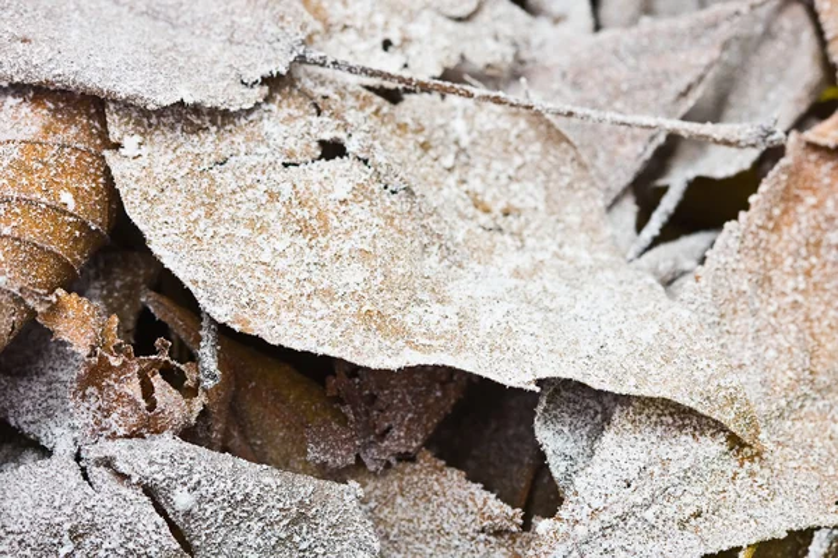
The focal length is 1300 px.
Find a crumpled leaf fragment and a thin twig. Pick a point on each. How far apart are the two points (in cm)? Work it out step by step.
Crumpled leaf fragment: pixel (411, 239), depth: about 14.4 cm
Thin twig: pixel (570, 112), depth: about 15.0 cm
Gap in the image plane: about 2.4 cm
Depth gap = 15.0 - 14.4 = 0.6 cm
Total distance = sqrt(gap in the image plane^2 + depth gap^2) = sqrt(2.4^2 + 0.6^2) = 2.5 cm
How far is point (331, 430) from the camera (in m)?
0.145
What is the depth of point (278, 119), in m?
0.145
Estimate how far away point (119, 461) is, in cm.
13.2
